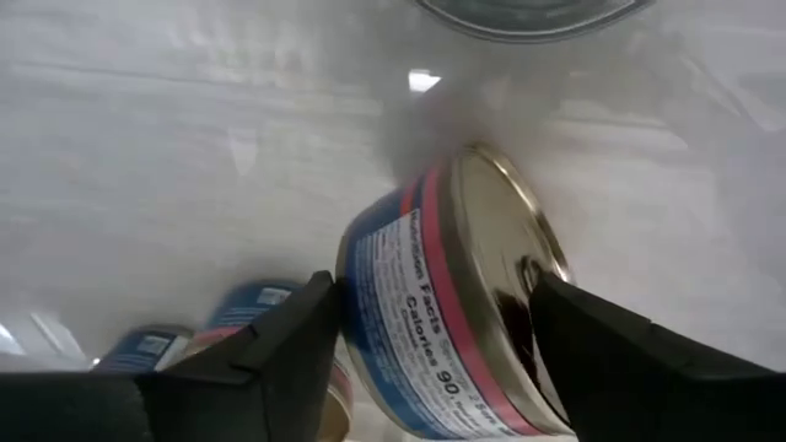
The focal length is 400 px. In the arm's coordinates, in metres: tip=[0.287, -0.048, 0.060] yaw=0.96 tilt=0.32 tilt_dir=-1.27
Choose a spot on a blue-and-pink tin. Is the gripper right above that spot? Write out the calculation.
Blue-and-pink tin: at (429, 332)
Where the gripper would land: (433, 294)
Error right in the picture ~ 0.001 m
Error up in the picture ~ 0.008 m, after correcting for the viewing angle (in raw pixels, the point is below the landing spot)
Picture right, in the arm's axes = (cos(yaw), sin(yaw)) = (cos(0.96), sin(0.96)) = (0.574, 0.819)
Picture up, in the arm's axes = (-sin(yaw), cos(yaw)) = (-0.819, 0.574)
Move = error right * picture right + error up * picture up = 0.001 * (0.574, 0.819) + 0.008 * (-0.819, 0.574) = (-0.006, 0.005) m
Target = tip + move = (0.287, -0.048) + (-0.006, 0.005) = (0.281, -0.043) m
Distance to move = sqrt((-0.006)**2 + 0.005**2) = 0.008 m
Lined up (within 0.02 m)? 0.008 < 0.02, so yes
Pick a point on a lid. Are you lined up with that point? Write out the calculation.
Lid: at (493, 246)
Where the gripper would land: (433, 294)
Error right in the picture ~ 0.014 m
Error up in the picture ~ 0.017 m
Picture right, in the arm's axes = (cos(yaw), sin(yaw)) = (cos(0.96), sin(0.96)) = (0.574, 0.819)
Picture up, in the arm's axes = (-sin(yaw), cos(yaw)) = (-0.819, 0.574)
Move = error right * picture right + error up * picture up = 0.014 * (0.574, 0.819) + 0.017 * (-0.819, 0.574) = (-0.006, 0.021) m
Target = tip + move = (0.287, -0.048) + (-0.006, 0.021) = (0.281, -0.027) m
Distance to move = sqrt((-0.006)**2 + 0.021**2) = 0.022 m
Lined up (within 0.02 m)? 0.022 >= 0.02, so no
